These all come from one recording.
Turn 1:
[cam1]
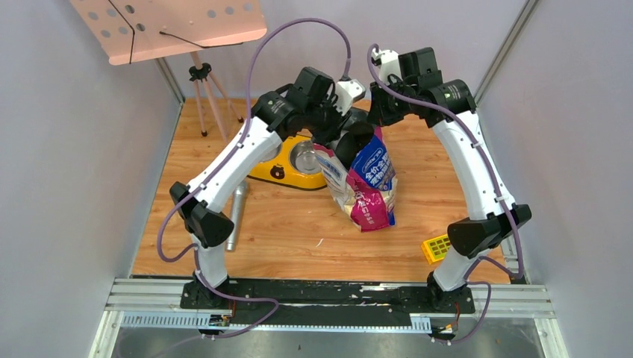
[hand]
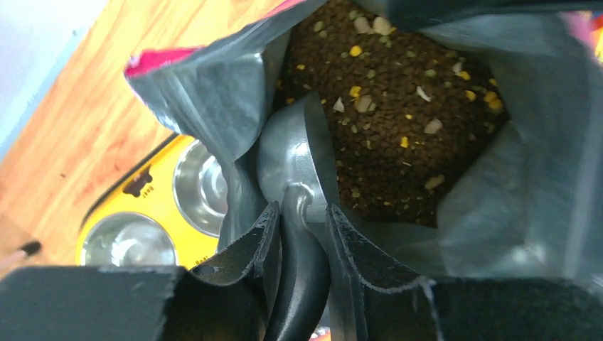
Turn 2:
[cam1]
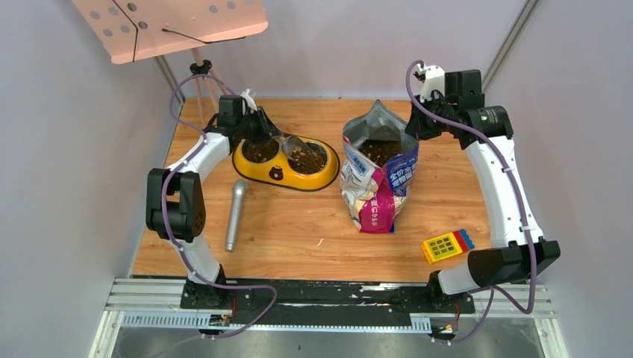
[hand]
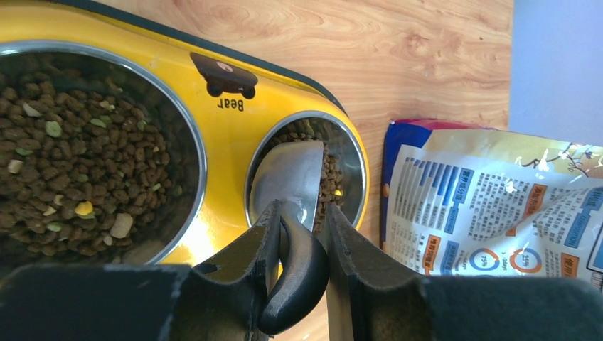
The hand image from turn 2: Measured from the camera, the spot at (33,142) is 0.162 metres away.
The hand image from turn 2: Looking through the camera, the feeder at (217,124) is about 0.214 metres away.
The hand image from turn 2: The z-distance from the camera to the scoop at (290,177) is 0.175 metres.
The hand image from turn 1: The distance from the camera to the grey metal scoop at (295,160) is 0.161 metres.
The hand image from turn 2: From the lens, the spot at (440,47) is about 0.467 metres away.
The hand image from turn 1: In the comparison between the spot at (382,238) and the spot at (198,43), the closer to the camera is the spot at (382,238).
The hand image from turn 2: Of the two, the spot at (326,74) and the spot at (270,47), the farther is the spot at (326,74).
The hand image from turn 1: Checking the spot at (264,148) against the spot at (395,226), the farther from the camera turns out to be the spot at (395,226).
